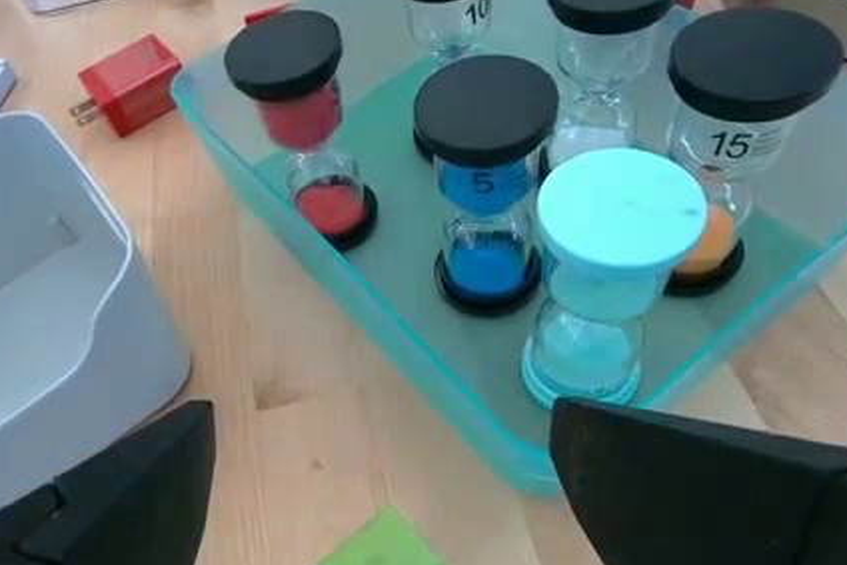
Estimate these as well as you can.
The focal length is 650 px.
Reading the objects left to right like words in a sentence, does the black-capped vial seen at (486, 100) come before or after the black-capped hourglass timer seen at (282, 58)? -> after
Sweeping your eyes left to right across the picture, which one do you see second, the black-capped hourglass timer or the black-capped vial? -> the black-capped vial
